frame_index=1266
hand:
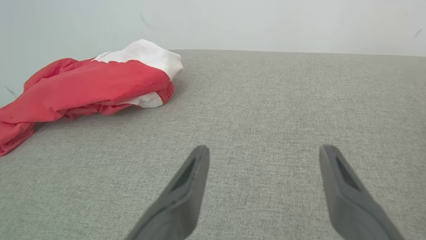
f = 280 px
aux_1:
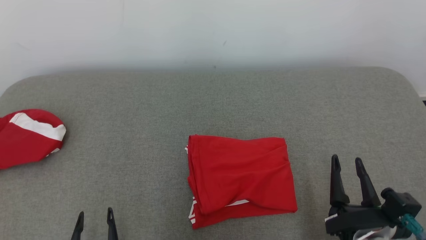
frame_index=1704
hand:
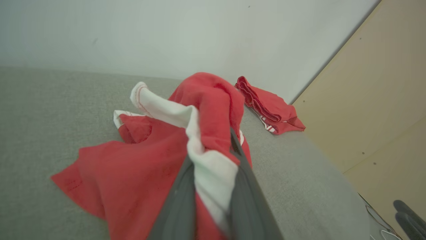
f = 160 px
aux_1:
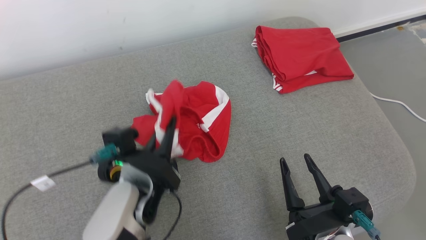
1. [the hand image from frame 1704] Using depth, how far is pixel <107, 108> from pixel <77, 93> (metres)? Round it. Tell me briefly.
About 0.04 m apart.
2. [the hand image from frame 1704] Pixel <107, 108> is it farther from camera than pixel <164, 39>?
no
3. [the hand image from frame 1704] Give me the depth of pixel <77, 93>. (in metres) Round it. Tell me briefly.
0.20 m or so.
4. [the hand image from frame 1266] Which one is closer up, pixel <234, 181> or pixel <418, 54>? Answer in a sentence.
Pixel <234, 181> is in front.
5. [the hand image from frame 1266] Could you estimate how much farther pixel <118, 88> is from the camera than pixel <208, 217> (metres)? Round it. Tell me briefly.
0.09 m more distance.
